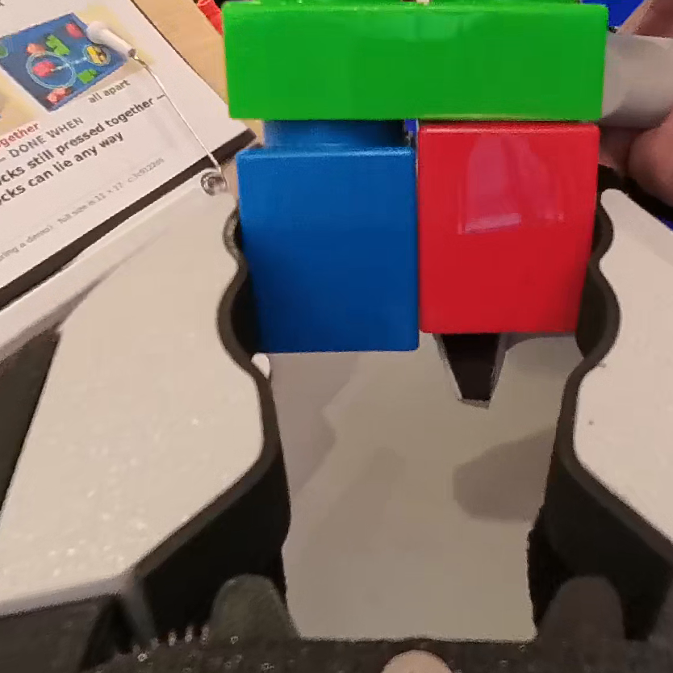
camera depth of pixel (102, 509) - 7cm
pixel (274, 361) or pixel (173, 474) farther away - Pixel (274, 361)
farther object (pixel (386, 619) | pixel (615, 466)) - Pixel (386, 619)
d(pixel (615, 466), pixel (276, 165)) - 7cm
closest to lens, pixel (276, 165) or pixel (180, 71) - Pixel (276, 165)
